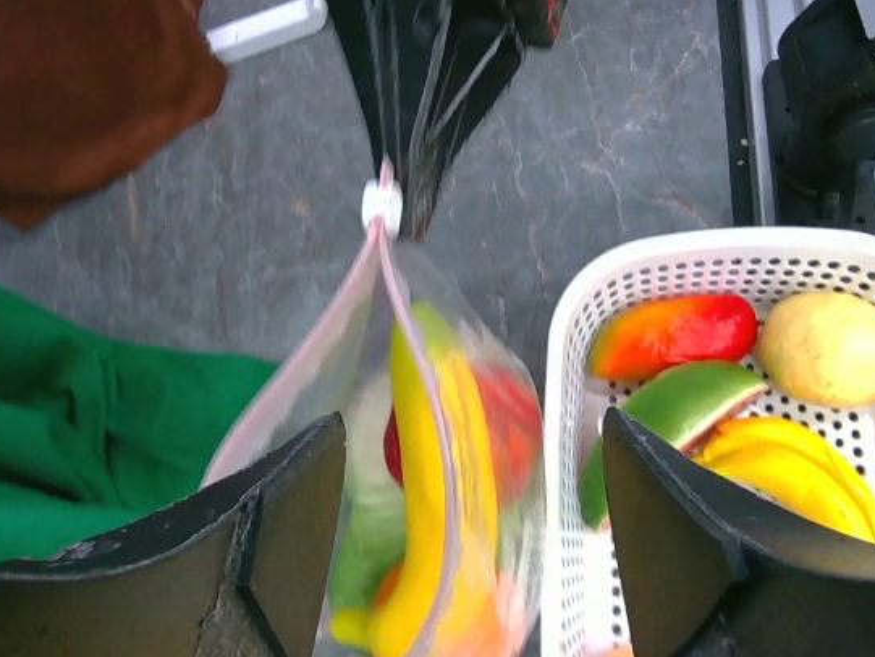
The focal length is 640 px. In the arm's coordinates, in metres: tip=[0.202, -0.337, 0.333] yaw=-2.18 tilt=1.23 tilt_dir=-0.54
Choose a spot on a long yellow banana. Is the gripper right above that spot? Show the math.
Long yellow banana: at (397, 622)
Where the gripper would land: (563, 515)
Offset right in the picture ≈ -0.061 m
Offset up in the picture ≈ -0.051 m
Picture right, in the arm's axes = (cos(yaw), sin(yaw)) = (cos(-2.18), sin(-2.18)) = (-0.572, -0.820)
Picture up, in the arm's axes = (-sin(yaw), cos(yaw)) = (0.820, -0.572)
Move = offset right · picture right + offset up · picture up = -0.061 · (-0.572, -0.820) + (-0.051) · (0.820, -0.572) = (-0.007, 0.079) m
New position = tip + move = (0.202, -0.337) + (-0.007, 0.079) = (0.195, -0.258) m
Length of the move = √((-0.007)² + 0.079²) = 0.079 m
Lined up (within 0.02 m)? 0.079 ≥ 0.02, so no
